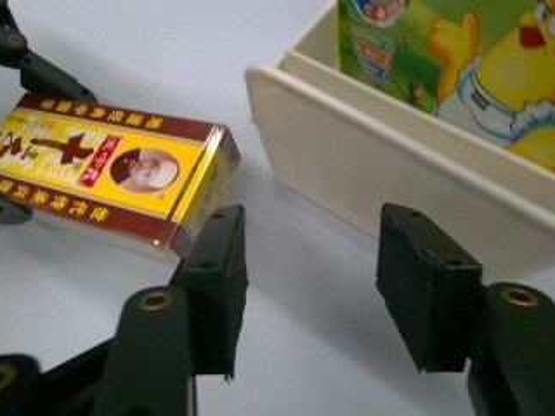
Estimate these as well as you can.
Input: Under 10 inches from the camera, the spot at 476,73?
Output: yes
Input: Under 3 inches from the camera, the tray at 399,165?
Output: no
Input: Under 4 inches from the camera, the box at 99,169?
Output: no
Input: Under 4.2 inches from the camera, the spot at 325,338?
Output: no
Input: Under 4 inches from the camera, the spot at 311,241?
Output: no
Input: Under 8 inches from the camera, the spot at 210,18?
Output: no
